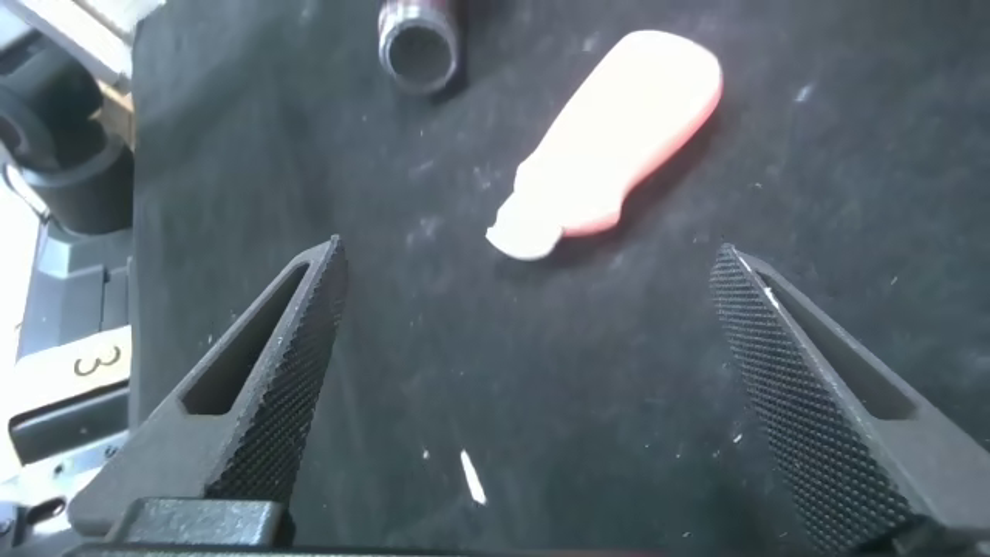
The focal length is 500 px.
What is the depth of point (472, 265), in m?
0.247
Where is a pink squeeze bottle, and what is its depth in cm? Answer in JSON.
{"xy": [625, 132], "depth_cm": 21.6}
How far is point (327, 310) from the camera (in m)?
0.107
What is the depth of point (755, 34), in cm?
23.6
